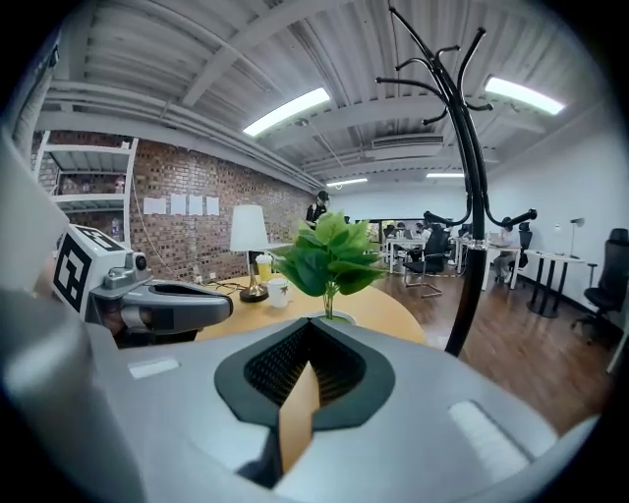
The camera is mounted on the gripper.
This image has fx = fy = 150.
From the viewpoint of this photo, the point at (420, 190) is 408 cm away.
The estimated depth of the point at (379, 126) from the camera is 227 cm.
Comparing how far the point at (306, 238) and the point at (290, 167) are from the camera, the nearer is the point at (306, 238).
